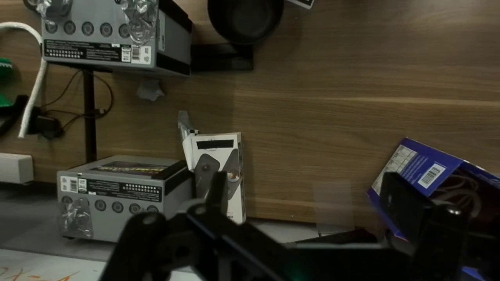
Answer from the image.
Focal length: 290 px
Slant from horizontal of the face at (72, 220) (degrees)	0 deg
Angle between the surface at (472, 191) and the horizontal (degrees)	6 deg
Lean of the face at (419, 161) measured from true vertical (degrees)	0 deg
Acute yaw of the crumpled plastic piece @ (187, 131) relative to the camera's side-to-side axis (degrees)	67 deg
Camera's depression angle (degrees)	79 deg
